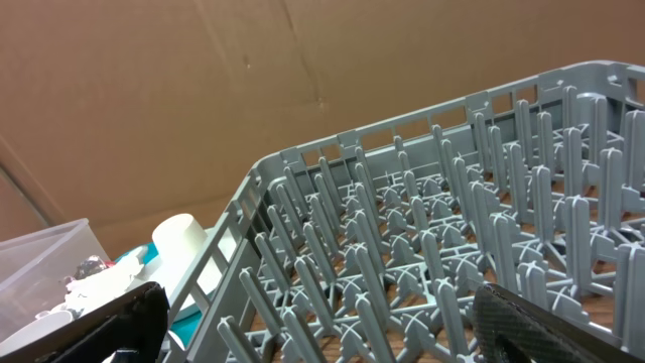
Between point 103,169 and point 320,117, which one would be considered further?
point 103,169

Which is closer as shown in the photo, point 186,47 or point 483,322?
point 483,322

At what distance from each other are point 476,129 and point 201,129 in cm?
50.9

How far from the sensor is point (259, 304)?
0.29 meters

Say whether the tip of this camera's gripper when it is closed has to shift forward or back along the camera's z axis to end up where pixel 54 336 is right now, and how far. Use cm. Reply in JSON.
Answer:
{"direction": "back", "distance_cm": 3.3}

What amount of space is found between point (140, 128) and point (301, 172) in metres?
0.41

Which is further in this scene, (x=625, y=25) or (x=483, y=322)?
(x=625, y=25)

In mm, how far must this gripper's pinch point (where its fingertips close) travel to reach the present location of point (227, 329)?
168

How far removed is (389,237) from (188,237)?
0.26 m

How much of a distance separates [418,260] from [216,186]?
1.700 ft

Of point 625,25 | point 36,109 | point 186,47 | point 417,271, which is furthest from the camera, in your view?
point 36,109

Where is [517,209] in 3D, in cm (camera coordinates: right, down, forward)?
(21.1, 3.1, 34.6)

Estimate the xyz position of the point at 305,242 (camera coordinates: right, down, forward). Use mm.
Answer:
(-18, 83, 435)

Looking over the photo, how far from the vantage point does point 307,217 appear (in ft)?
1.59

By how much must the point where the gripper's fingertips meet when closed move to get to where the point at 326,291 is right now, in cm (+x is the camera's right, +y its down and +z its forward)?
(0.7, 8.2, 24.7)

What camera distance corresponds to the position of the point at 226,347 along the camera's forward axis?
299mm

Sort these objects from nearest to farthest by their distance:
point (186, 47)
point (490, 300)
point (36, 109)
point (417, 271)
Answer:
point (490, 300)
point (417, 271)
point (186, 47)
point (36, 109)

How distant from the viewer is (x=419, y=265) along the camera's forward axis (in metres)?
0.33

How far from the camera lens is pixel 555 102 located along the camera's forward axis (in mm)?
437

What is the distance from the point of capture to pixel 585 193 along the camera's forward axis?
1.125 ft

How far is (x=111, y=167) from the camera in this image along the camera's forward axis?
767mm

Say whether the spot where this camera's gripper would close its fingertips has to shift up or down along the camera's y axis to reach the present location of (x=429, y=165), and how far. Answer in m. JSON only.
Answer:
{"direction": "up", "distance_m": 0.056}

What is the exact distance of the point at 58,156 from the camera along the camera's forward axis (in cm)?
78.6

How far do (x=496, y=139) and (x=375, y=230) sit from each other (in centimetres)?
18.2

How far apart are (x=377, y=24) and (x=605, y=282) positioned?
0.44 meters

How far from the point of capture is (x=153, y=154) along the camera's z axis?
72.3 cm

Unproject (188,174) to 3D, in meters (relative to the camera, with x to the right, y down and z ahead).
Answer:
(-0.291, -0.012, 0.728)
